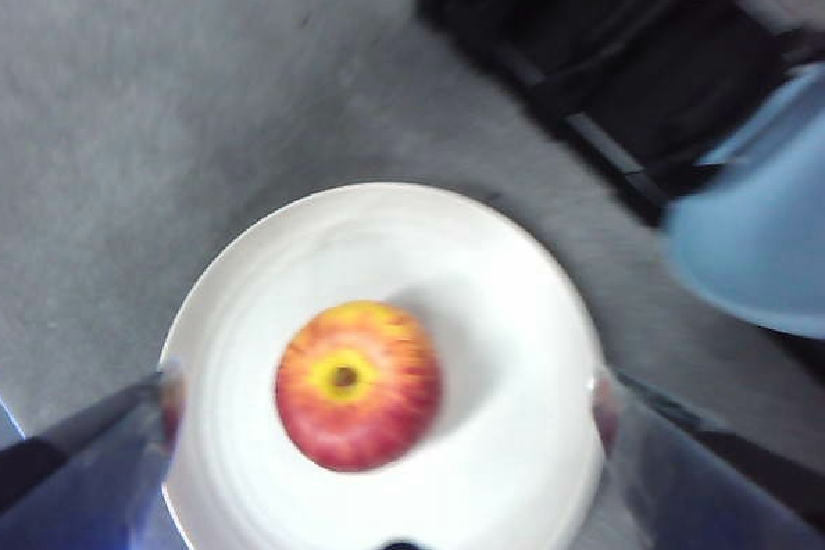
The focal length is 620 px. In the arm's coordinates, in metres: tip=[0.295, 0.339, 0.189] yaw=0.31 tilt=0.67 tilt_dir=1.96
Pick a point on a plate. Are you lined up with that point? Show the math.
Plate: at (492, 289)
Where the gripper would land if lowered straight down: (405, 411)
Offset right in the image ~ 0.040 m
Offset up in the image ~ 0.061 m
Image right, in the arm's axes = (cos(yaw), sin(yaw)) = (cos(0.31), sin(0.31)) = (0.952, 0.305)
Image up, in the arm's axes = (-sin(yaw), cos(yaw)) = (-0.305, 0.952)
Move = offset right * image right + offset up * image up = 0.040 * (0.952, 0.305) + 0.061 * (-0.305, 0.952) = (0.019, 0.070) m
Target = tip + move = (0.295, 0.339) + (0.019, 0.070) = (0.314, 0.409) m
Distance to move = sqrt(0.019**2 + 0.070**2) = 0.073 m
Lined up (within 0.02 m)? 0.073 >= 0.02, so no
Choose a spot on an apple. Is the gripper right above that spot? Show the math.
Apple: at (357, 384)
Where the gripper would land if lowered straight down: (405, 411)
Offset right in the image ~ -0.018 m
Offset up in the image ~ 0.010 m
Image right, in the arm's axes = (cos(yaw), sin(yaw)) = (cos(0.31), sin(0.31)) = (0.952, 0.305)
Image up, in the arm's axes = (-sin(yaw), cos(yaw)) = (-0.305, 0.952)
Move = offset right * image right + offset up * image up = -0.018 * (0.952, 0.305) + 0.010 * (-0.305, 0.952) = (-0.020, 0.004) m
Target = tip + move = (0.295, 0.339) + (-0.020, 0.004) = (0.275, 0.343) m
Distance to move = sqrt((-0.020)**2 + 0.004**2) = 0.02040 m
Lined up (within 0.02 m)? 0.02040 >= 0.02, so no
